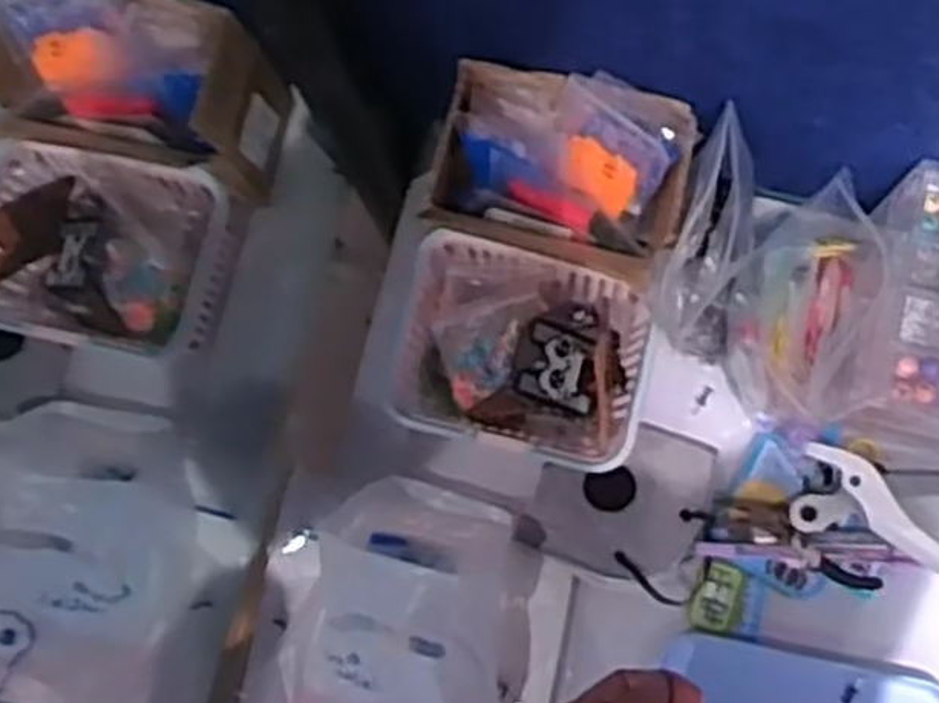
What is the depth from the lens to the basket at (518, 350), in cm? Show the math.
Opposite edges: (401, 326), (641, 387)
Real size parallel to the image plane ≈ 15.8 cm
Apparent size = √((641 − 401)² + (387 − 326)²) = 248 px
Focal length ≈ 1140 px
Depth = focal length × real size ÷ apparent size = 1140 × 15.8 ÷ 248 = 72.6 cm
